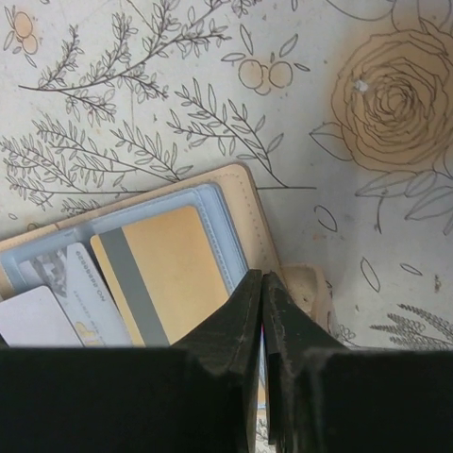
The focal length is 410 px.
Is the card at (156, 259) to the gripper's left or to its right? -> left
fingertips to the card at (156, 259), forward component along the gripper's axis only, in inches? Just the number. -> 0.6
